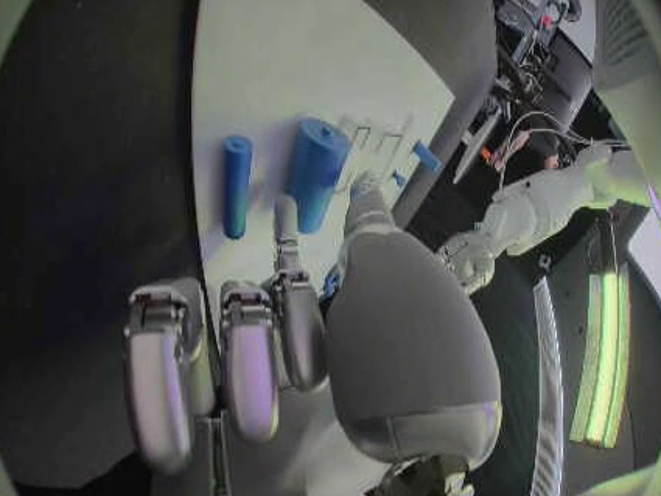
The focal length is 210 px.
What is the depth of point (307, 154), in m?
0.120
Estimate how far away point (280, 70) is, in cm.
9.0
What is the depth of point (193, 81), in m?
0.065
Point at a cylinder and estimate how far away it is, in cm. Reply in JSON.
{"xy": [316, 171], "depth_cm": 12.6}
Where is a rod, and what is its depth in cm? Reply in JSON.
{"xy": [234, 185], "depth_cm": 9.8}
